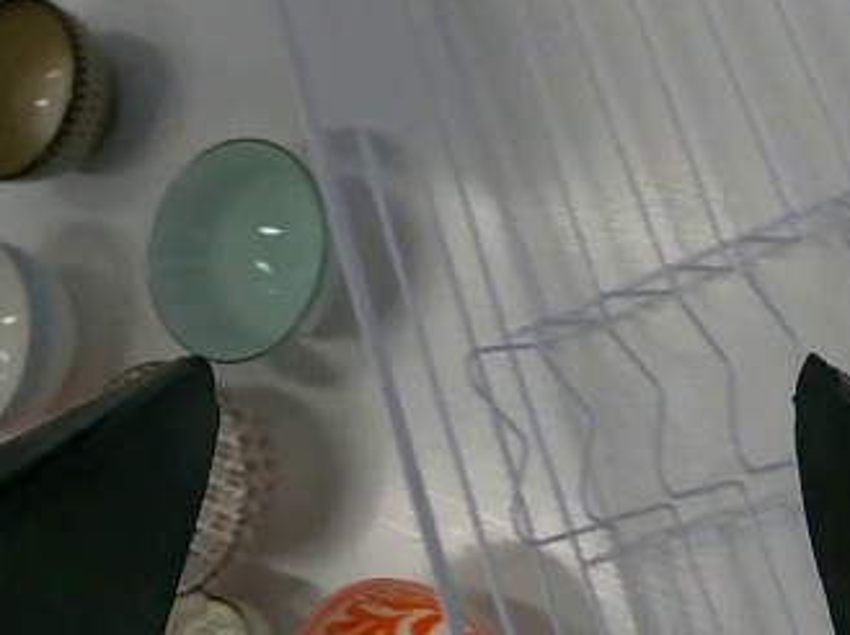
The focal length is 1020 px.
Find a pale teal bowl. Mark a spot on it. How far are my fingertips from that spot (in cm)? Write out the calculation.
Where the fingertips would meet: at (500, 384), depth ≈ 14.9 cm
Pale teal bowl: at (238, 238), depth ≈ 54.7 cm
Ahead = object depth - fingertip depth = 54.7 - 14.9 = 39.8 cm
Right of the fingertips ≈ -15.5 cm
Down from the fingertips ≈ -2.9 cm
Total distance = √(ahead² + right² + down²) = √(39.8² + (-15.5)² + (-2.9)²) = 42.8 cm
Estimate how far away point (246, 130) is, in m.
0.584
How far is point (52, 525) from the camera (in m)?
0.101
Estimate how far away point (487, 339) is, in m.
0.506
